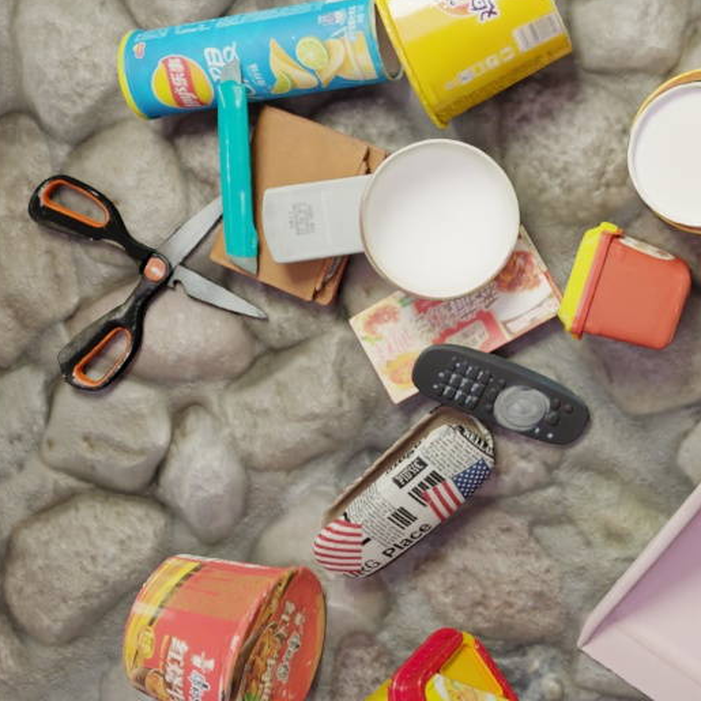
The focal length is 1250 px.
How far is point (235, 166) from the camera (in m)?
0.934
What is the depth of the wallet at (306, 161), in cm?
96.9
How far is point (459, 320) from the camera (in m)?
0.929
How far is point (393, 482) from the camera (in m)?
0.898
